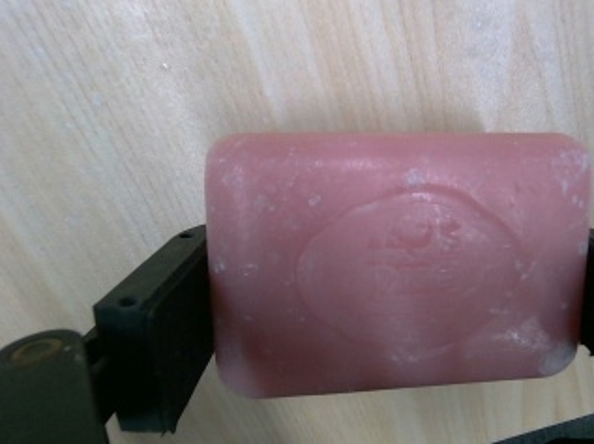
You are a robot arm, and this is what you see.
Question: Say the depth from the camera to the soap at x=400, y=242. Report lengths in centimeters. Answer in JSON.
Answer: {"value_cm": 7.5}

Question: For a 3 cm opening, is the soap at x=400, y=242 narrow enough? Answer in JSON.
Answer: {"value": false}

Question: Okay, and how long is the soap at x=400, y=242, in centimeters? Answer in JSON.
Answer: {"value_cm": 7.3}

